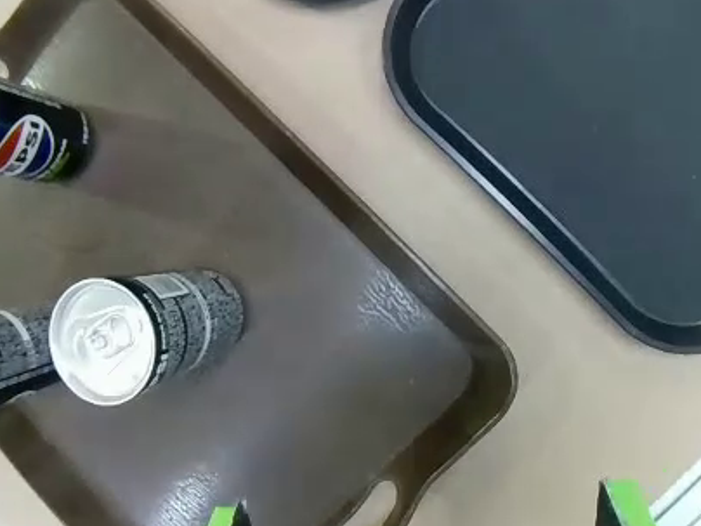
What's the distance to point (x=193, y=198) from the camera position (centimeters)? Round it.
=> about 36 cm
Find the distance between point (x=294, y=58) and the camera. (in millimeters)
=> about 344 mm
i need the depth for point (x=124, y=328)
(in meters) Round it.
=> about 0.24 m
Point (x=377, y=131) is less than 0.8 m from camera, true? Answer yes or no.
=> yes
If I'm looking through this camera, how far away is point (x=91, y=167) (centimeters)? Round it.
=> about 37 cm
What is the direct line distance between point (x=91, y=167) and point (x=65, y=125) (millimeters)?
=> about 41 mm
